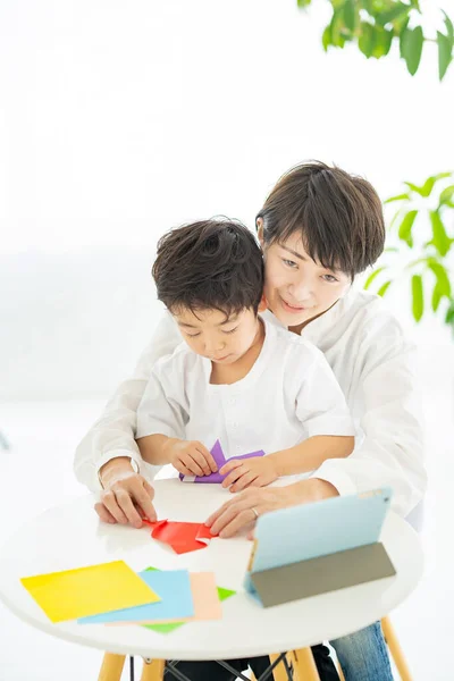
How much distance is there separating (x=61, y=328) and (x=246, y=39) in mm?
1893

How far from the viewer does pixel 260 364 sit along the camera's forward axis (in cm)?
155

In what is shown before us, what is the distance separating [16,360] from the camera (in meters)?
4.81

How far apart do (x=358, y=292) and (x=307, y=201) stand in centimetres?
34

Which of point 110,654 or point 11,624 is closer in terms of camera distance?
point 110,654

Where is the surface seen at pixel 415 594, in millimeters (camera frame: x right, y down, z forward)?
(577, 774, 2510)

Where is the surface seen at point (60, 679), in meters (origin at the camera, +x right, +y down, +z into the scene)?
(-0.43, 0.87, 2.12)

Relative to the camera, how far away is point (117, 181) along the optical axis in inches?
175

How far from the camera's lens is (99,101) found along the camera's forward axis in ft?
14.3

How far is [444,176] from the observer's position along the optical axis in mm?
3002

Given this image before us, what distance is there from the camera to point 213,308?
142 centimetres

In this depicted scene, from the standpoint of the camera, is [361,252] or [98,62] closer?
[361,252]

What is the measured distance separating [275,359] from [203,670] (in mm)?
588

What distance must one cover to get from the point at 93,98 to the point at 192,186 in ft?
2.28

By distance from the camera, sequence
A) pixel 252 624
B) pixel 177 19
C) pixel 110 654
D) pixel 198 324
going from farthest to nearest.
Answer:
pixel 177 19, pixel 198 324, pixel 110 654, pixel 252 624

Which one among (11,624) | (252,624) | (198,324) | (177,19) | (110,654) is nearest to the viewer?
(252,624)

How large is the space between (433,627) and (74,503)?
1.34 m

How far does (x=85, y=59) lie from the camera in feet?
14.2

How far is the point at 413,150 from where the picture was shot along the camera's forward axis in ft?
14.6

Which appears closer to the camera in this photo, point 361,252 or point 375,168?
point 361,252

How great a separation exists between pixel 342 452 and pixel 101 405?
130 inches

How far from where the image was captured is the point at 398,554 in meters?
1.15

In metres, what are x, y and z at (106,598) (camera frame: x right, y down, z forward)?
(-0.15, 0.33, 1.05)
